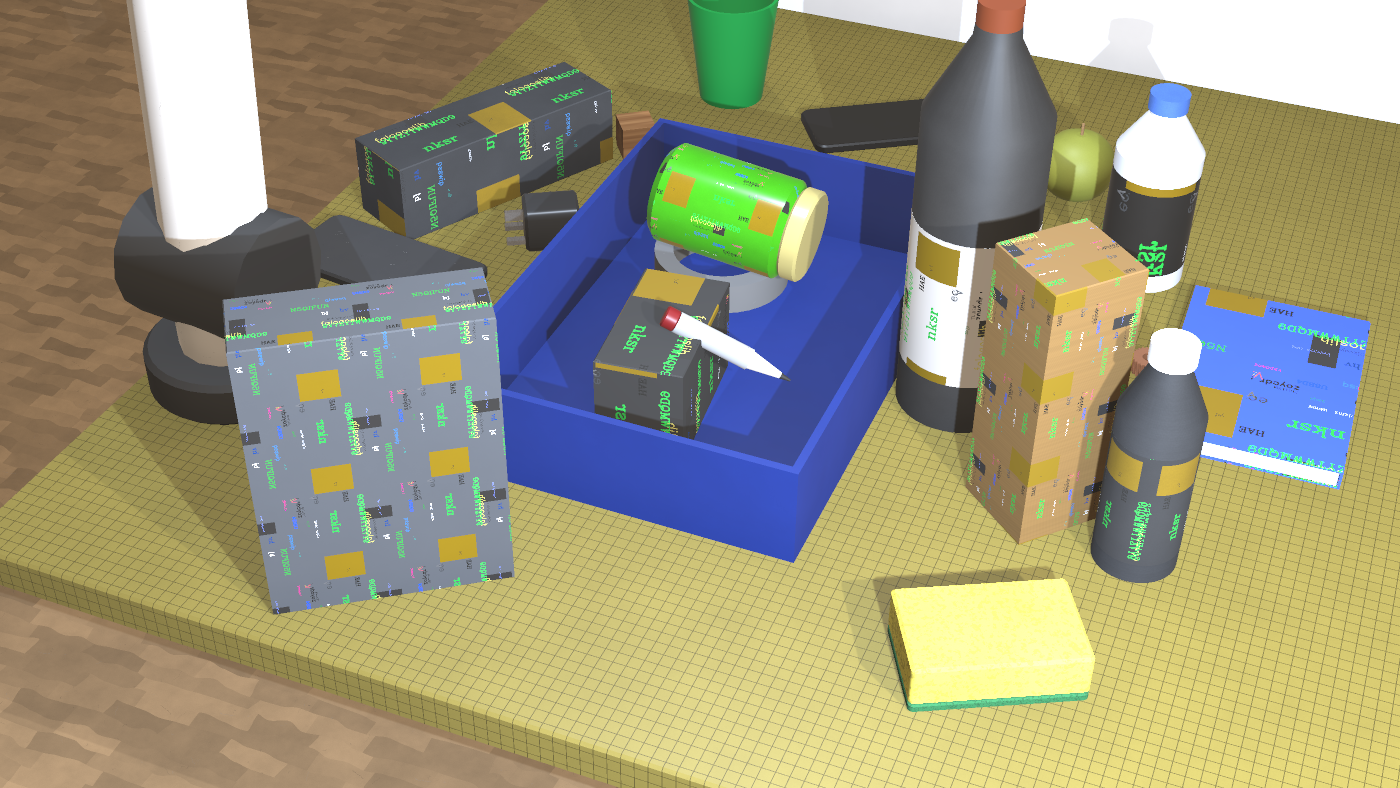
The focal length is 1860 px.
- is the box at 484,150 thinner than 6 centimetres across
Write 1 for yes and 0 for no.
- 0
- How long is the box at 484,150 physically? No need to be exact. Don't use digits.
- twenty-two centimetres
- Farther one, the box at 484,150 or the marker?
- the box
